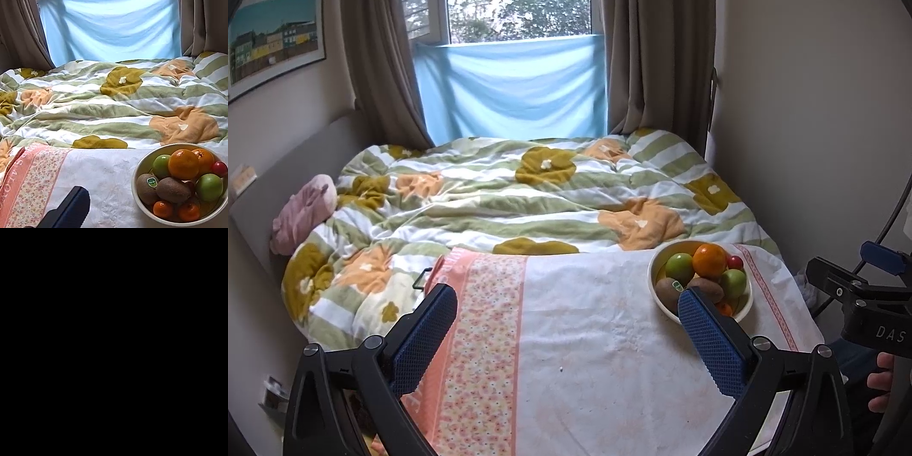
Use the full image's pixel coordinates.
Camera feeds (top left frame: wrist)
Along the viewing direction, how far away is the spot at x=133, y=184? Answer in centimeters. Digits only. 37.1
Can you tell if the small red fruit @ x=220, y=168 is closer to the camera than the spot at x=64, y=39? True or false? true
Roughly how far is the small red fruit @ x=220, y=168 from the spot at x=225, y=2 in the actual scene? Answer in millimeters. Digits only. 1082
